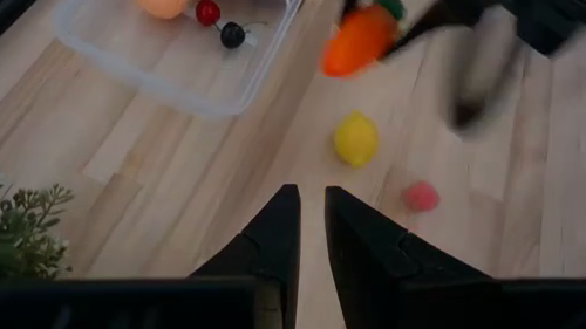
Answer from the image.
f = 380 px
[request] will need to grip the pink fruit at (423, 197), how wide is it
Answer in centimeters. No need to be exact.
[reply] 3 centimeters or so.
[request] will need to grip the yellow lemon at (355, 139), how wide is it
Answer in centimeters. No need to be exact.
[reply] 4 centimeters or so.
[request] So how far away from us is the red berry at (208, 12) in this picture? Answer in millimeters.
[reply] Depth: 384 millimeters.
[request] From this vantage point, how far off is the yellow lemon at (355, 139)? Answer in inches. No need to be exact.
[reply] The camera is 14 inches from the yellow lemon at (355, 139).
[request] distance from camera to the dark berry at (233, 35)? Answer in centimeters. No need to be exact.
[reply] Its depth is about 38 centimeters.
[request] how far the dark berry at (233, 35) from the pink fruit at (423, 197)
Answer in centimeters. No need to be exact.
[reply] Straight line: 25 centimeters.
